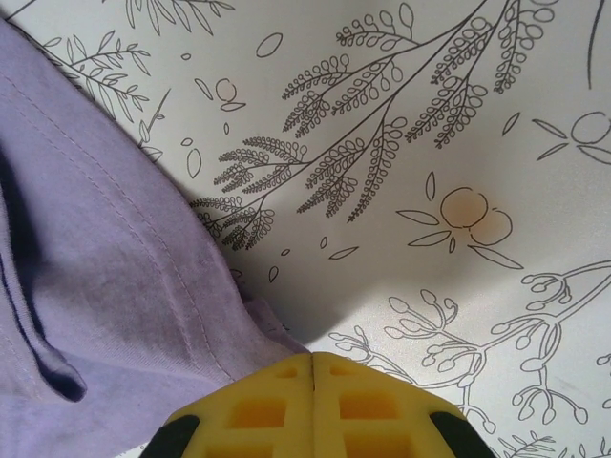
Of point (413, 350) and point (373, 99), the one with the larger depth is point (413, 350).
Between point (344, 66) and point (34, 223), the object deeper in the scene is point (34, 223).
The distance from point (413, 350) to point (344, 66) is 8 cm.
